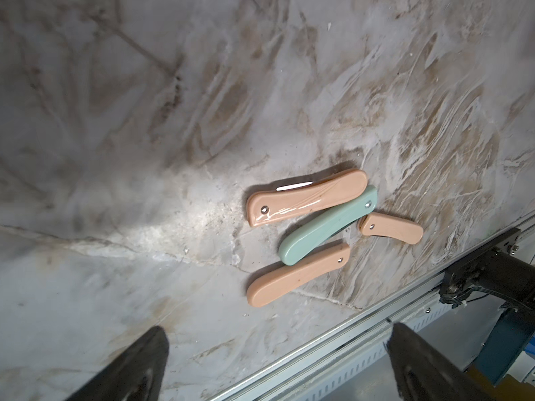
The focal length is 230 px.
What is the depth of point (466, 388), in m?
0.061
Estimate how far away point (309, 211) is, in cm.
16.4
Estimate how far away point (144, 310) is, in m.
0.148
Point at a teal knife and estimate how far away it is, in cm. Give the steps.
Pixel: (316, 231)
Endpoints: (280, 257), (376, 191)
Apparent size = √((376 - 280)² + (257 - 191)²) = 116 px
Physical size ≈ 9.6 cm
Depth = focal length × physical size / apparent size = 230 × 9.6 / 116 = 19.0 cm
